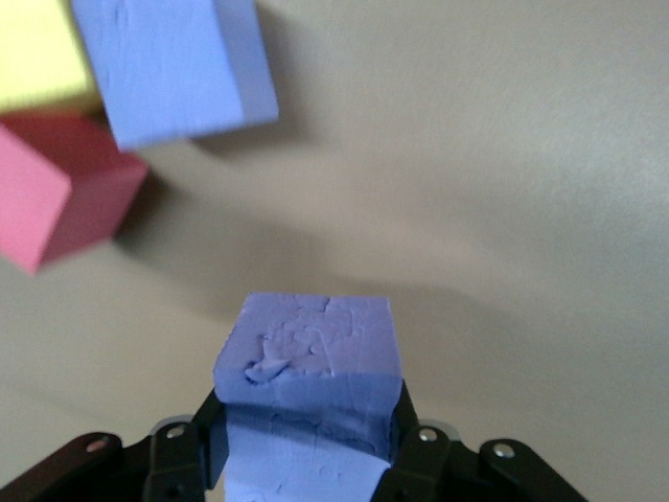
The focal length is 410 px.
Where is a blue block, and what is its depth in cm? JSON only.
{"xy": [182, 72], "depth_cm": 16.2}
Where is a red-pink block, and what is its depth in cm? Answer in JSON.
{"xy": [68, 183], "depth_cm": 18.5}
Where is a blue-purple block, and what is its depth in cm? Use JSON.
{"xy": [307, 373], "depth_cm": 12.7}
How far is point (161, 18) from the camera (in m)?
0.16
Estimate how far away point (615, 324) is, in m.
0.24
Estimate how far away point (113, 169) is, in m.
0.21
